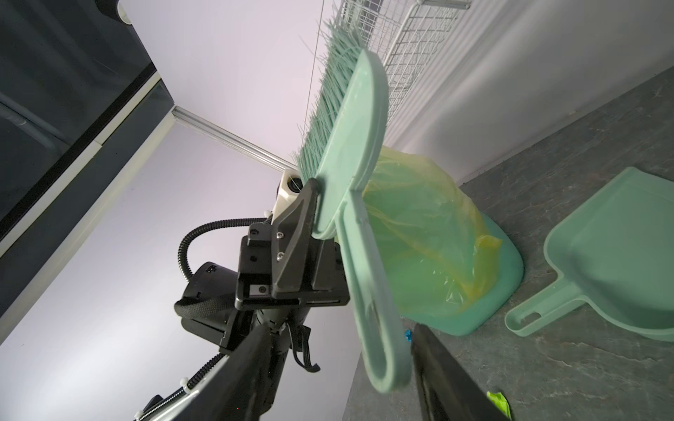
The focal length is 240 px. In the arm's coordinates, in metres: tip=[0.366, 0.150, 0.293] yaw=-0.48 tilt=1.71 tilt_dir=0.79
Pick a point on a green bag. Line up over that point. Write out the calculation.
Green bag: at (438, 249)
Spot straight below the gripper: (363, 349)
Error right in the image ≈ 0.026 m
Error up in the image ≈ 0.187 m
Image right, in the arm's axes = (cos(yaw), sin(yaw)) = (cos(-0.48), sin(-0.48)) = (0.887, -0.462)
Image up, in the arm's axes = (-sin(yaw), cos(yaw)) = (0.462, 0.887)
Move = error right · image right + error up · image up = 0.026 · (0.887, -0.462) + 0.187 · (0.462, 0.887) = (0.109, 0.154) m
Target = tip + move = (0.366, 0.150) + (0.109, 0.154) = (0.475, 0.304) m
Length of the move = √(0.109² + 0.154²) = 0.189 m
Lined up before moving (within 0.02 m)? 0.189 ≥ 0.02, so no
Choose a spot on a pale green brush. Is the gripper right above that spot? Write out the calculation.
Pale green brush: at (338, 155)
Spot straight below the gripper: (363, 349)
Error right in the image ≈ 0.063 m (measured parallel to the ground, though from here the point appears left of the landing spot)
Error up in the image ≈ 0.062 m
Image right, in the arm's axes = (cos(yaw), sin(yaw)) = (cos(-0.48), sin(-0.48)) = (0.887, -0.462)
Image up, in the arm's axes = (-sin(yaw), cos(yaw)) = (0.462, 0.887)
Move = error right · image right + error up · image up = 0.063 · (0.887, -0.462) + 0.062 · (0.462, 0.887) = (0.085, 0.026) m
Target = tip + move = (0.366, 0.150) + (0.085, 0.026) = (0.451, 0.176) m
Length of the move = √(0.085² + 0.026²) = 0.089 m
Lined up (within 0.02 m)? 0.089 ≥ 0.02, so no
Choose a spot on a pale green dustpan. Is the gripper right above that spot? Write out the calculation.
Pale green dustpan: at (609, 247)
Spot straight below the gripper: (363, 349)
Error right in the image ≈ 0.110 m
Error up in the image ≈ 0.161 m
Image right, in the arm's axes = (cos(yaw), sin(yaw)) = (cos(-0.48), sin(-0.48)) = (0.887, -0.462)
Image up, in the arm's axes = (-sin(yaw), cos(yaw)) = (0.462, 0.887)
Move = error right · image right + error up · image up = 0.110 · (0.887, -0.462) + 0.161 · (0.462, 0.887) = (0.172, 0.092) m
Target = tip + move = (0.366, 0.150) + (0.172, 0.092) = (0.538, 0.242) m
Length of the move = √(0.172² + 0.092²) = 0.195 m
Lined up (within 0.02 m)? 0.195 ≥ 0.02, so no
